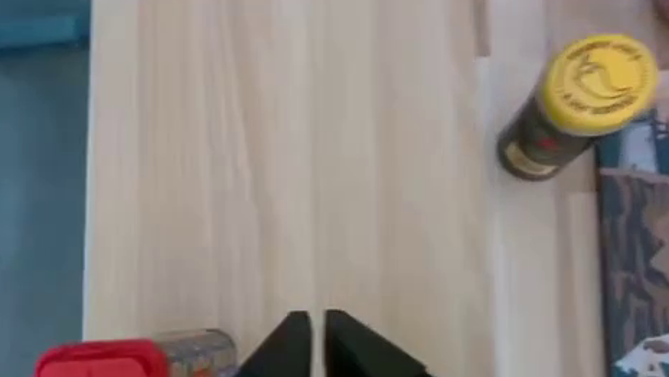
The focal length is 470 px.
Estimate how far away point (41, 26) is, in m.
1.24
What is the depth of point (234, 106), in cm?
23.7
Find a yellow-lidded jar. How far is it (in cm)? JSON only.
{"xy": [599, 81], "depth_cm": 23.4}
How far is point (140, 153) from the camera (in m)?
0.25
